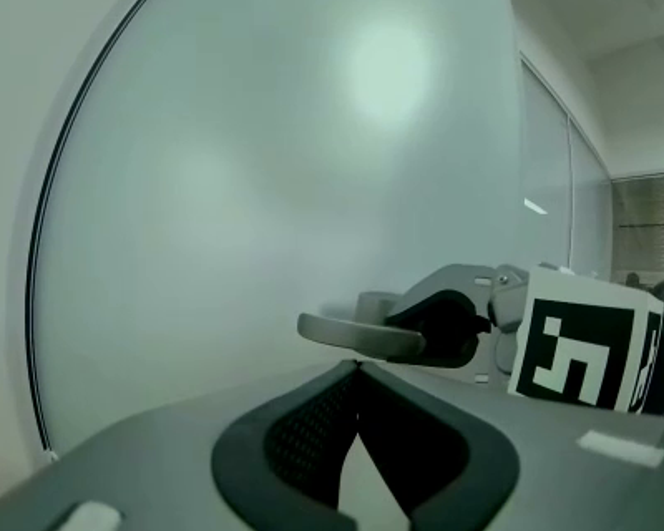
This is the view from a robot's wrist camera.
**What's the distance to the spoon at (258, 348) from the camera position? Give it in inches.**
Can't see any spoon

